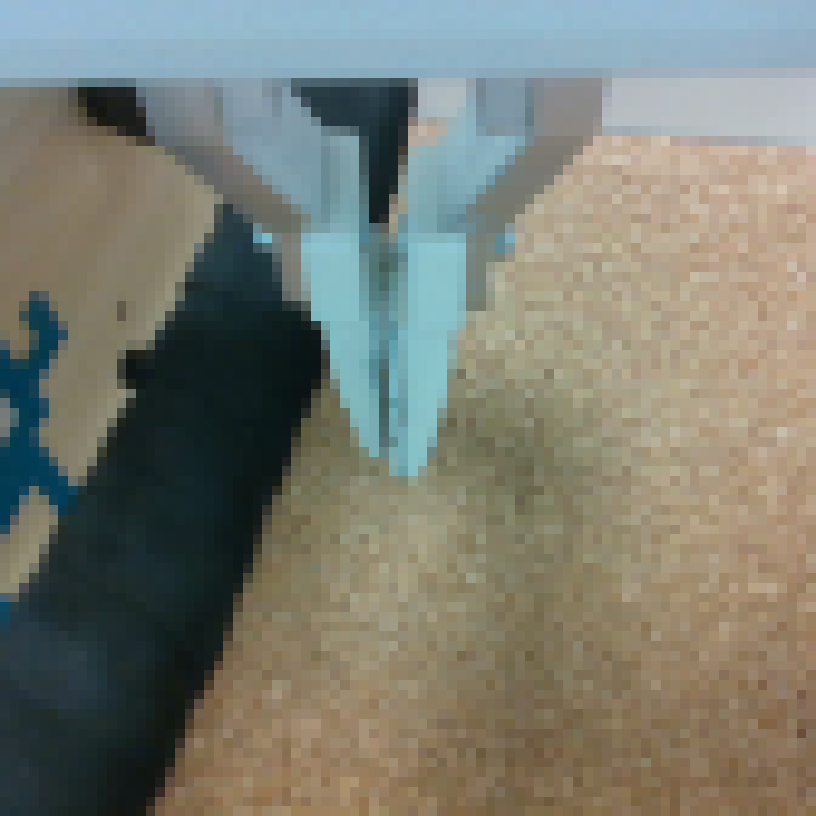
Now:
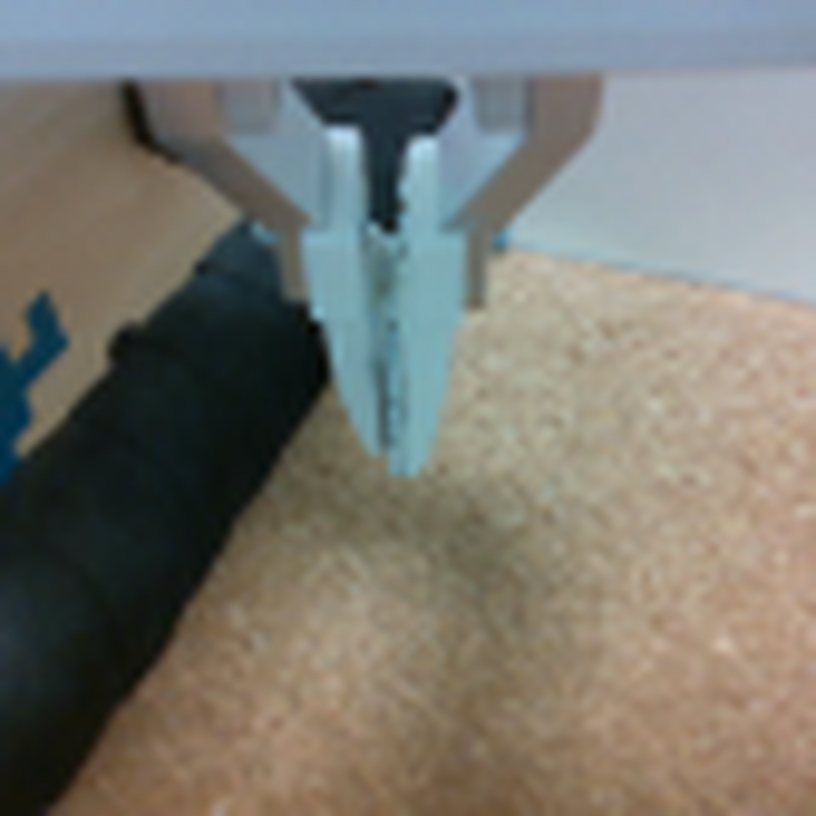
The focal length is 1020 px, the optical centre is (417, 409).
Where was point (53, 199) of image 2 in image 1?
out of view
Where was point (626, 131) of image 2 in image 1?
out of view
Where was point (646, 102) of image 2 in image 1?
out of view
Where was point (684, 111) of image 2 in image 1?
out of view
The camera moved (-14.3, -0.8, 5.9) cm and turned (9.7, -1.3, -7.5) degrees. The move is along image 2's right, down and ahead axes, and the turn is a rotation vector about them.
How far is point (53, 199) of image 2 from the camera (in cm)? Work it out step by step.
Match in image 1: out of view, so can't triangulate
Depth ~ 29.5 cm
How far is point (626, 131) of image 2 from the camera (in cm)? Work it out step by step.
Match in image 1: out of view, so can't triangulate
Depth ~ 39.9 cm
